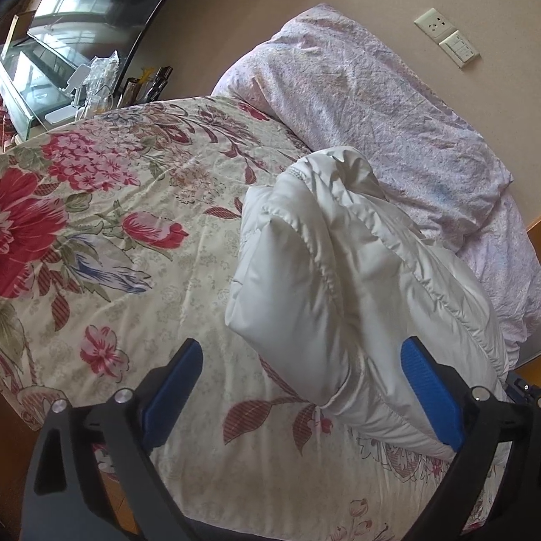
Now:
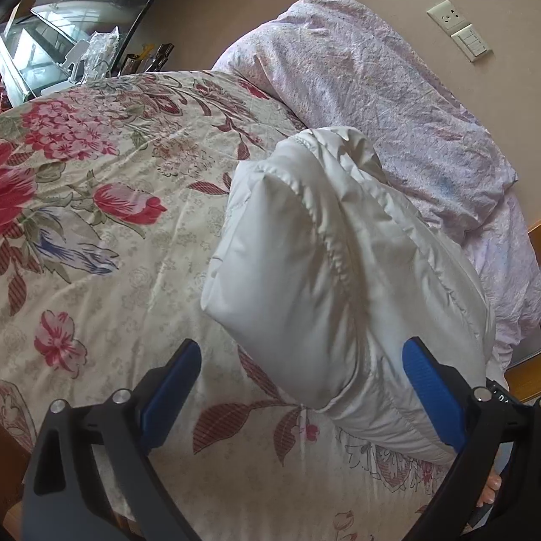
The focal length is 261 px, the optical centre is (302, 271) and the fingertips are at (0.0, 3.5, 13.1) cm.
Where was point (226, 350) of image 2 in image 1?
[248, 355]
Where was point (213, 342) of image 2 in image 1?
[237, 348]
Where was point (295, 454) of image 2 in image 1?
[312, 445]
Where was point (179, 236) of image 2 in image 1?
[202, 257]
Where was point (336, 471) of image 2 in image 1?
[350, 461]
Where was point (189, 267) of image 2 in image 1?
[212, 285]
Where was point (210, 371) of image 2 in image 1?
[236, 373]
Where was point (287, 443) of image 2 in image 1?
[304, 434]
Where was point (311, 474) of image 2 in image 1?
[327, 463]
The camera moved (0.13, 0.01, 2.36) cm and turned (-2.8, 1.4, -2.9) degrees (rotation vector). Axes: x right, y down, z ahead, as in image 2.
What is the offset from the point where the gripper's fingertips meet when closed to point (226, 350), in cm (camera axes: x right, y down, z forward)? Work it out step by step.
Match in image 1: (248, 355)
Lens distortion: too large to triangulate
Depth ~ 13.0 cm
Right of the camera ~ -4.1 cm
Down from the camera ~ 4.2 cm
From the fingertips = (right, down, depth) - fingertips = (-4.1, 4.2, 13.0) - (0.0, 3.5, 13.1) = (-4.1, 0.7, -0.1) cm
Would closing now pinch that exact spot? maybe
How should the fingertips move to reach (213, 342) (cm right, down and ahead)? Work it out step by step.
Match in image 1: (237, 348)
Lens distortion: too large to triangulate
Depth ~ 12.7 cm
Right of the camera ~ -4.6 cm
Down from the camera ~ 3.7 cm
From the fingertips = (right, down, depth) - fingertips = (-4.6, 3.7, 12.7) - (0.0, 3.5, 13.1) = (-4.6, 0.2, -0.4) cm
Would closing now pinch that exact spot? maybe
